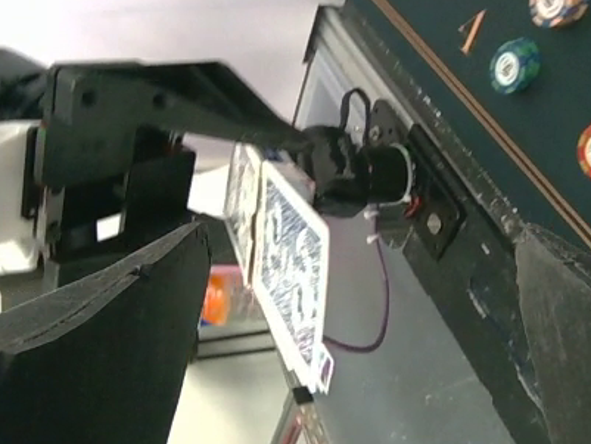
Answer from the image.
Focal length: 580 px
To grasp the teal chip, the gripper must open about 41 mm.
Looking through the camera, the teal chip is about 459 mm away.
